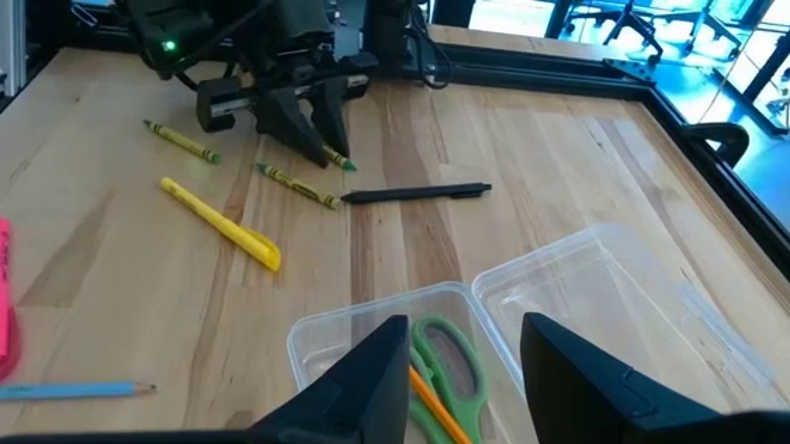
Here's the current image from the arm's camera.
**Question:** Closer to the TCP: the pink highlighter at <0, 346> or the green-handled scissors?
**Answer:** the green-handled scissors

**Question:** Test item: indicate whether the light blue pencil is located left or right of the gripper.
**Answer:** left

**Question:** How far does the arm still need to advance before the fingertips are even with the yellow highlighter at <260, 247>?
**Answer:** 22.8 cm

**Question:** Depth to the light blue pencil, please.
**Answer:** 26.0 cm

